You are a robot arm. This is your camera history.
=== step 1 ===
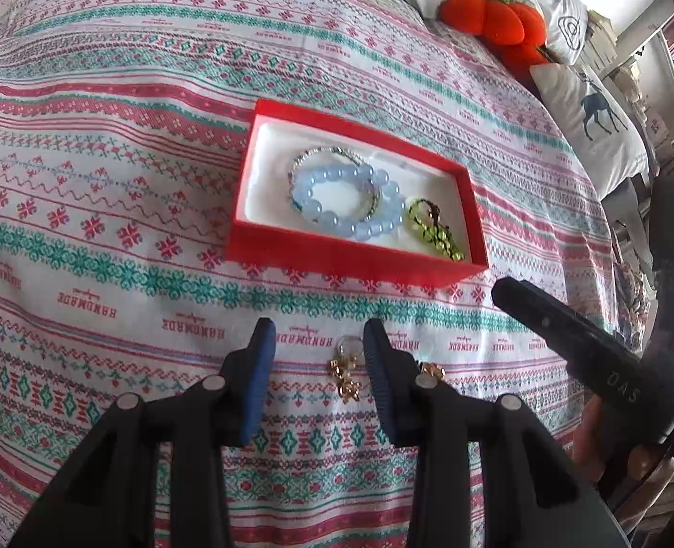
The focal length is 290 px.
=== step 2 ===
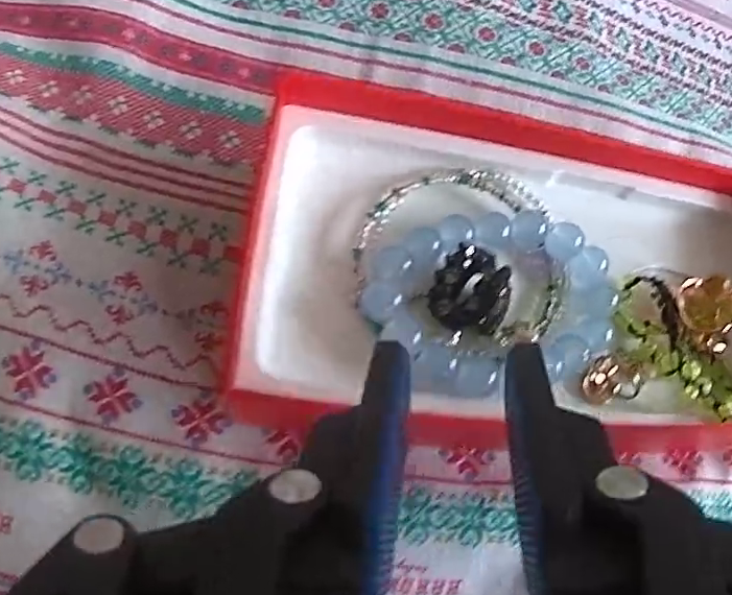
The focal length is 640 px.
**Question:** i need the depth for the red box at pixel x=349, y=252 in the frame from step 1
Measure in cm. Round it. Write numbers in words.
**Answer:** Sixteen centimetres

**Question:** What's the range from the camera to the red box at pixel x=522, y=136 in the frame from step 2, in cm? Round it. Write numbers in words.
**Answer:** Nineteen centimetres

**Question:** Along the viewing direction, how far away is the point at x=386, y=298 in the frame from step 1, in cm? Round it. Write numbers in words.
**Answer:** Twenty-one centimetres

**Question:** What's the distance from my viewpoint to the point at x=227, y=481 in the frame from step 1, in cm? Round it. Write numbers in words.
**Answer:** Thirteen centimetres

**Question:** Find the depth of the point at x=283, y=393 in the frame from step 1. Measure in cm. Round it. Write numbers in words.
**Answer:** Seventeen centimetres

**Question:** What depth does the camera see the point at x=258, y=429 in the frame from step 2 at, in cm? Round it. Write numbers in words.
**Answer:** Twenty centimetres

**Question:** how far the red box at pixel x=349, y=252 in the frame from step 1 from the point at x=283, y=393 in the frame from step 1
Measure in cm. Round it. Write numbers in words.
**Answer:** Nine centimetres

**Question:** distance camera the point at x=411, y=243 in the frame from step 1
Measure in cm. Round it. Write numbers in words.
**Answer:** Twenty centimetres

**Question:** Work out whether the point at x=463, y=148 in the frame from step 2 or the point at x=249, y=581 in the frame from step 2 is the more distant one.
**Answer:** The point at x=463, y=148 in the frame from step 2

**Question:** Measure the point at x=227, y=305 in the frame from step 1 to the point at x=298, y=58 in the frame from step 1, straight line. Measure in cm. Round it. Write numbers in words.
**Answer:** Twenty-four centimetres

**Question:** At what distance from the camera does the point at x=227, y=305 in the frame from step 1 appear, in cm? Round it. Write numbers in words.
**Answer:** Sixteen centimetres

